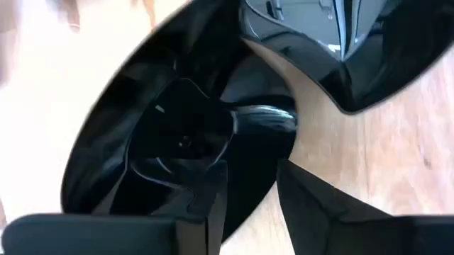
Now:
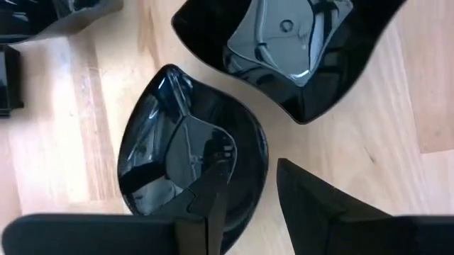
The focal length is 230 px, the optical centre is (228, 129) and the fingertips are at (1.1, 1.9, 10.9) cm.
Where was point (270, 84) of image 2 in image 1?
[302, 55]
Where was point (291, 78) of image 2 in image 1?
[329, 49]
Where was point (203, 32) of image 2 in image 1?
out of view
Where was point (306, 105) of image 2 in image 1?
[354, 87]
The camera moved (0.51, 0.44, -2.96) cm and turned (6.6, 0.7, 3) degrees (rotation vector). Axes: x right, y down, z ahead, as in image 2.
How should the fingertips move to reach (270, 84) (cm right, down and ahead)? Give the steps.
Match in image 1: (302, 55)
Lens distortion: small
Without the rotation = (302, 55) rotated by (-6.6, -0.7, -3) degrees = (294, 80)
Parallax in x = 294 - 270 = 24 px
Pixels from centre = 294 - 228 = 66 px
Depth = (focal length * move right - pixels from centre * move ahead) / parallax = (230 * 0.51 - 66 * (-2.96)) / 24 = (117.3 - (-195.36)) / 24 = 312.66 / 24 = 13.0 cm
Right of the camera = (x - centre x) * depth / focal length = (270 - 228) * 13.0 / 230 = 2.4 cm
Down from the camera = (y - centre y) * depth / focal length = (84 - 129) * 13.0 / 230 = -2.5 cm
From the fingertips = (right, down, depth) - fingertips = (2.4, -2.5, 13.0) - (1.1, 1.9, 10.9) = (1.3, -4.4, 2.1) cm
Between the fingers? no
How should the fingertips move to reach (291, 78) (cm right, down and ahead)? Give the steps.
Match in image 1: (329, 49)
Lens distortion: small
Without the rotation = (329, 49) rotated by (-6.6, -0.7, -3) degrees = (319, 73)
Parallax in x = 319 - 291 = 28 px
Pixels from centre = 319 - 228 = 91 px
Depth = (focal length * move right - pixels from centre * move ahead) / parallax = (230 * 0.51 - 91 * (-2.96)) / 28 = (117.3 - (-269.36)) / 28 = 386.66 / 28 = 13.8 cm
Right of the camera = (x - centre x) * depth / focal length = (291 - 228) * 13.8 / 230 = 3.8 cm
Down from the camera = (y - centre y) * depth / focal length = (78 - 129) * 13.8 / 230 = -3.1 cm
From the fingertips = (right, down, depth) - fingertips = (3.8, -3.1, 13.8) - (1.1, 1.9, 10.9) = (2.7, -5.0, 2.9) cm
Between the fingers? no
